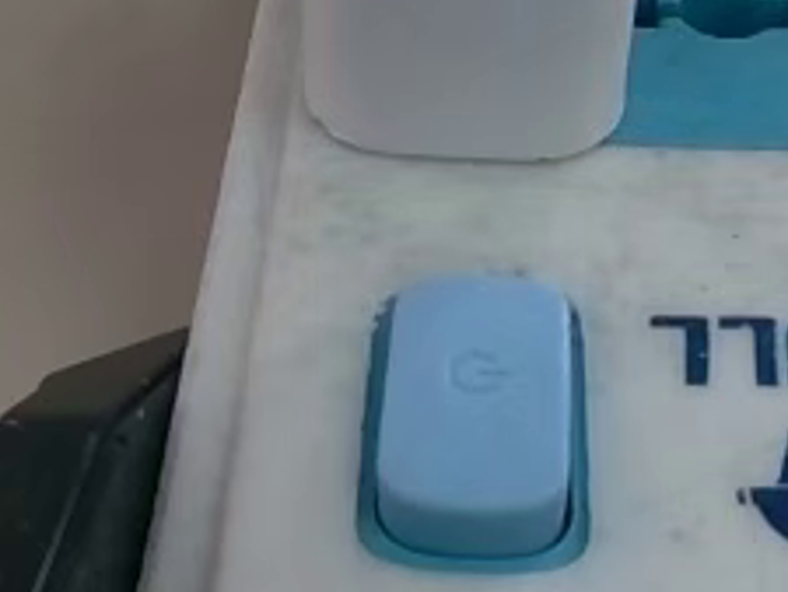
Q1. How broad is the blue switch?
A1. Close to 0.5 inches.

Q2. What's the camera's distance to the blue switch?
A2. The camera is 3.1 inches from the blue switch.

